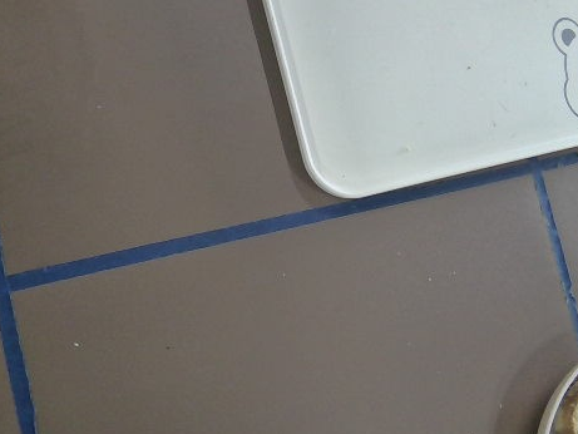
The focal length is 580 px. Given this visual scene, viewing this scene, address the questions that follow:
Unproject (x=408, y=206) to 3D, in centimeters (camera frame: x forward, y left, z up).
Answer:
(43.1, -8.7, 0.8)

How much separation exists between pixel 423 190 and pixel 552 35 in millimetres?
193

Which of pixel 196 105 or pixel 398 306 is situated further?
pixel 398 306

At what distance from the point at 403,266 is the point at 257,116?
14.9cm

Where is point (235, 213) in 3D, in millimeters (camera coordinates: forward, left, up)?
(384, 36, 2)

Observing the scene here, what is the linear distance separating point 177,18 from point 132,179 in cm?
11.5

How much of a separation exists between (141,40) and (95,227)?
126 mm

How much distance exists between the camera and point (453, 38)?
0.47 metres

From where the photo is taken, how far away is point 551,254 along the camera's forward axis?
1.539 ft

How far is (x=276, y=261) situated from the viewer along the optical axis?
1.277 feet

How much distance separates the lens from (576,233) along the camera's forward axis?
1.579 feet

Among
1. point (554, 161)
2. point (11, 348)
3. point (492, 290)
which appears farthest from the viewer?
point (554, 161)

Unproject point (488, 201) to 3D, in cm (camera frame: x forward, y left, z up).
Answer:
(45.6, -15.4, 1.2)

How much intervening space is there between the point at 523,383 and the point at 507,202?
0.453 feet

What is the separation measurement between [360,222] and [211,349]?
0.14 metres

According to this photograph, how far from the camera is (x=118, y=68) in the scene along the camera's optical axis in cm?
37.2

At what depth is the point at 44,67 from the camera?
35.6cm

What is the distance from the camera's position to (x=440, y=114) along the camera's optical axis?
450 mm

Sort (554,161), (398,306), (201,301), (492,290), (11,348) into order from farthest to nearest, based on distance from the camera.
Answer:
(554,161) → (492,290) → (398,306) → (201,301) → (11,348)

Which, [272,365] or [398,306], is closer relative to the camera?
[272,365]

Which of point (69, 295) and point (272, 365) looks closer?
point (69, 295)

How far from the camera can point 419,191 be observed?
1.430ft

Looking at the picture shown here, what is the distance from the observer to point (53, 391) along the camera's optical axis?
1.087 ft
